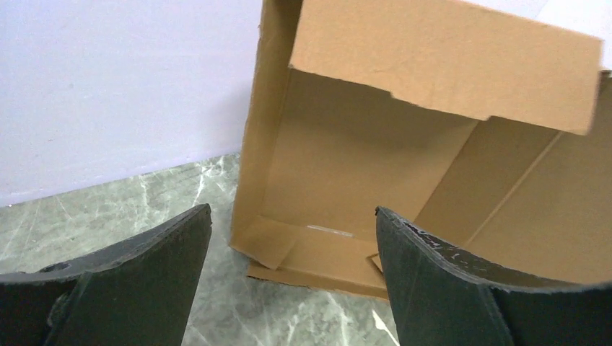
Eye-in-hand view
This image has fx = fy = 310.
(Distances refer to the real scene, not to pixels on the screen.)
A straight line from the point at column 398, row 71 to the point at column 428, row 54 would be 0.019 m long.
From the camera, the point at column 271, row 112 is more distant than the point at column 398, row 71 by 0.094 m.
The point at column 545, row 16 appears at a camera distance of 0.665 m.
Between the point at column 381, row 321 and the point at column 428, row 54, the one closer to the camera is the point at column 428, row 54.
